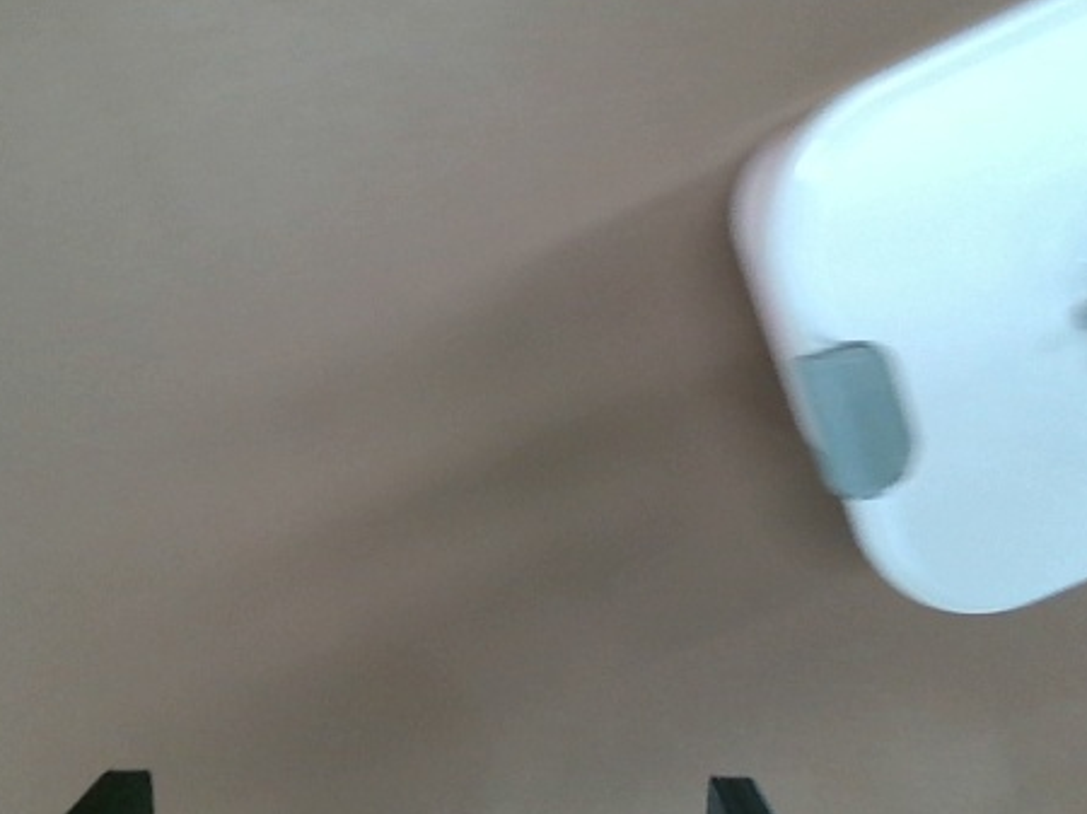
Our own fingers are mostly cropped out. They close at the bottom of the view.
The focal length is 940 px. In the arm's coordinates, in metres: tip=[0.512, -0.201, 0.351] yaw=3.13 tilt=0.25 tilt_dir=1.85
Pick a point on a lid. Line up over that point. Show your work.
Lid: at (998, 249)
Spot straight below the gripper: (424, 345)
Gap right in the image ≈ 0.221 m
Gap up in the image ≈ 0.066 m
Image right, in the arm's axes = (cos(yaw), sin(yaw)) = (cos(3.13), sin(3.13)) = (-1.000, 0.012)
Image up, in the arm's axes = (-sin(yaw), cos(yaw)) = (-0.012, -1.000)
Move = gap right * image right + gap up * image up = 0.221 * (-1.000, 0.012) + 0.066 * (-0.012, -1.000) = (-0.222, -0.063) m
Goal = tip + move = (0.512, -0.201) + (-0.222, -0.063) = (0.290, -0.264) m
Distance to move = sqrt((-0.222)^2 + (-0.063)^2) = 0.231 m
Lined up to begin with (within 0.02 m)? 0.231 >= 0.02, so no
